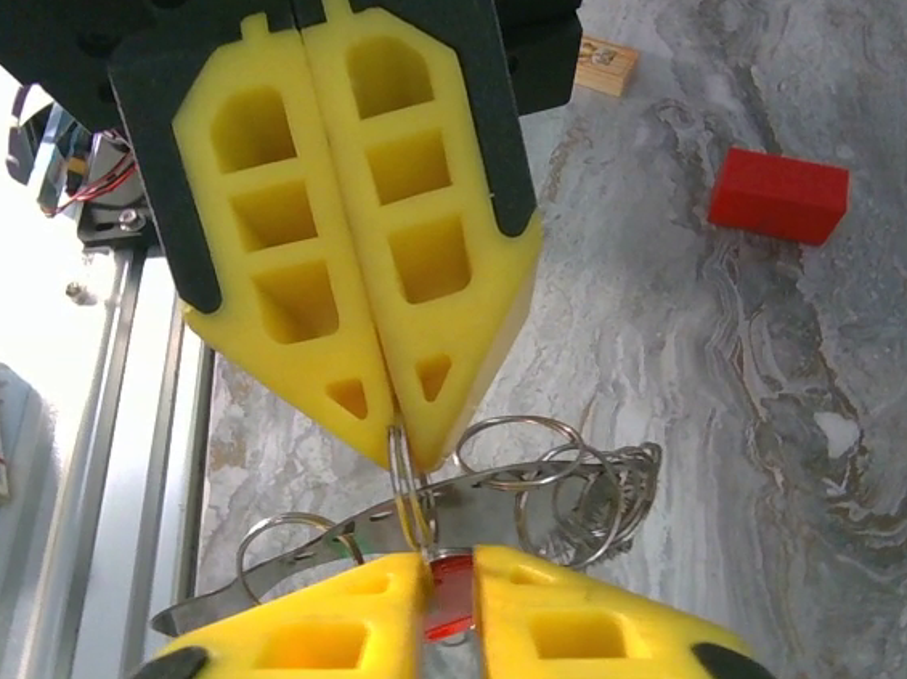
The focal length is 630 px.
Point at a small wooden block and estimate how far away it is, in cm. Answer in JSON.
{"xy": [604, 61], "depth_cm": 39.5}
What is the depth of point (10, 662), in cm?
26.0
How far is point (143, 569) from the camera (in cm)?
27.5
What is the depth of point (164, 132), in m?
0.08
